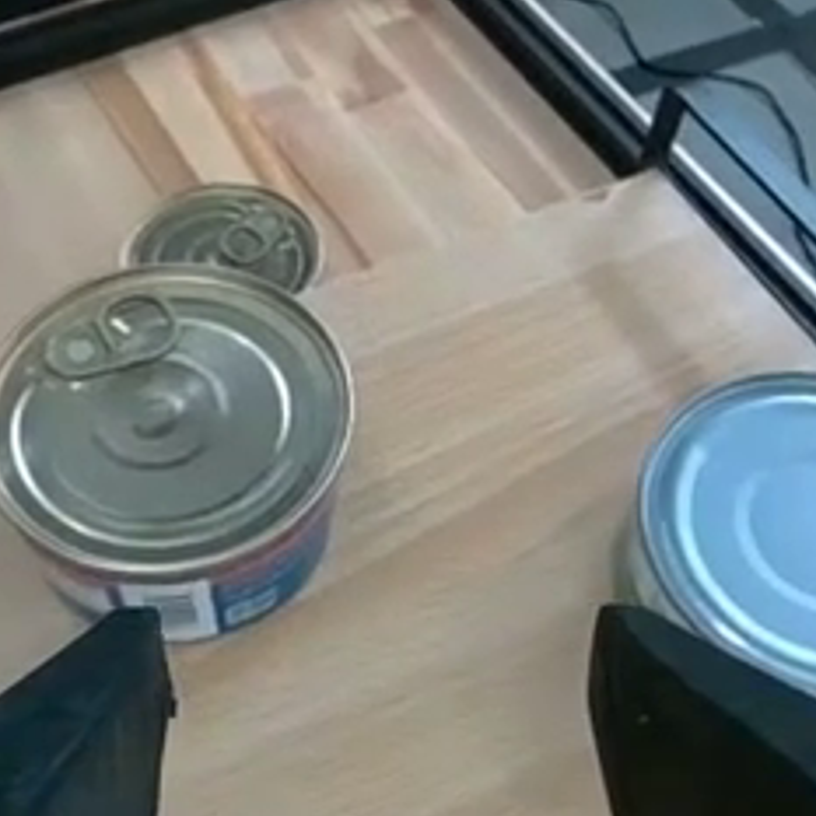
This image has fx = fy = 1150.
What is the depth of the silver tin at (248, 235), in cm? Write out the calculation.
Real span ≈ 7.7 cm
Edges: (151, 219), (320, 247)
Span in pixels = √((320 − 151)² + (247 − 219)²) = 171 px
Distance from the camera = focal length × real span / span in pixels = 1150 × 7.7 / 171 = 51.8 cm
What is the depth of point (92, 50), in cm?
62.3
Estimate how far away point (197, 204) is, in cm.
50.1
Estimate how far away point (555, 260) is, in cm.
33.8
